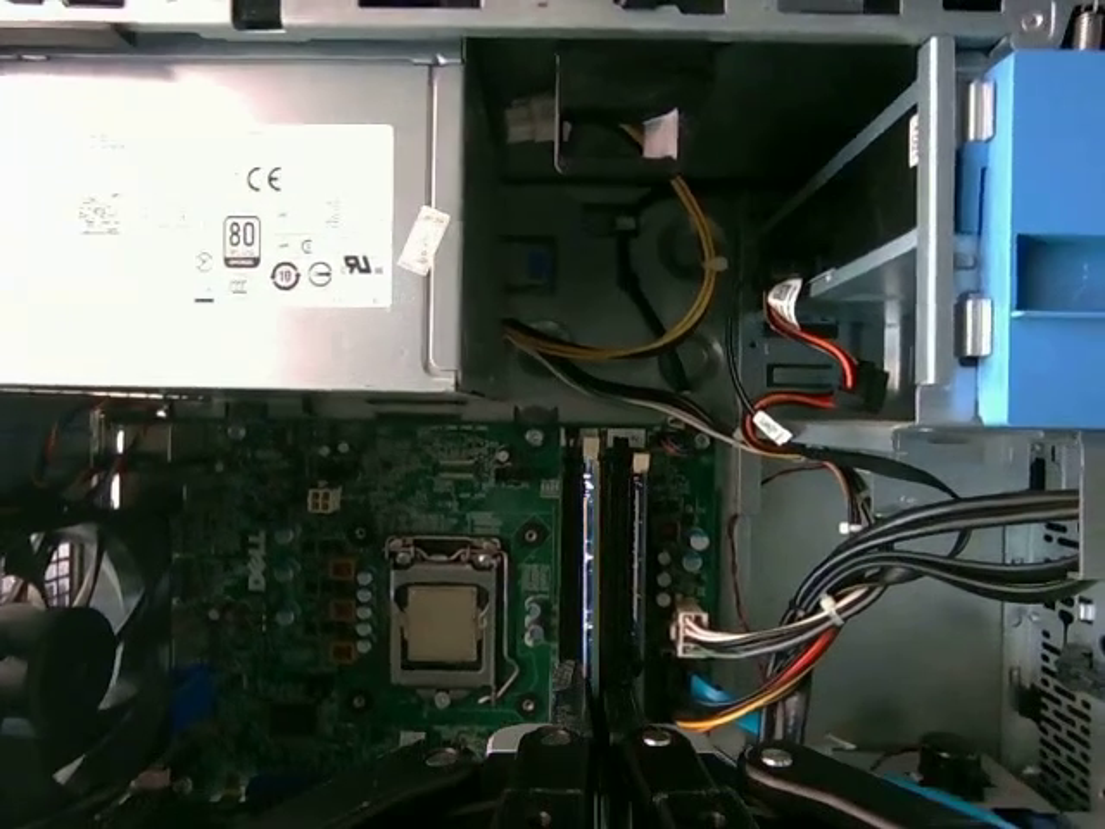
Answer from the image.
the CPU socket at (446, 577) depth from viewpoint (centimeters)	30
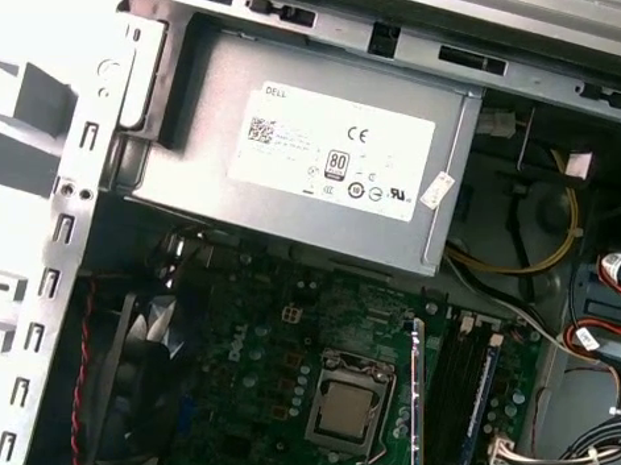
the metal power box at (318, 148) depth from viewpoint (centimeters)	22
